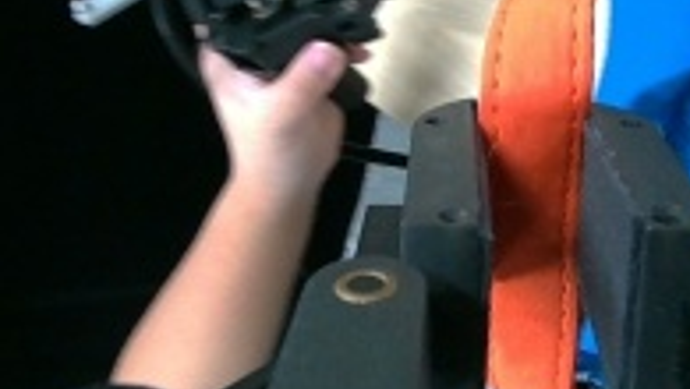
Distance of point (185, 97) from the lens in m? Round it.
1.2

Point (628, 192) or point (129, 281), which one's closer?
point (628, 192)

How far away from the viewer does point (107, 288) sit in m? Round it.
1.3

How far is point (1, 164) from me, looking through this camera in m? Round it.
1.2

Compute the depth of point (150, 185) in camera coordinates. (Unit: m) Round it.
1.3

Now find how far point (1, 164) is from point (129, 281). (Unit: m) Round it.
0.3

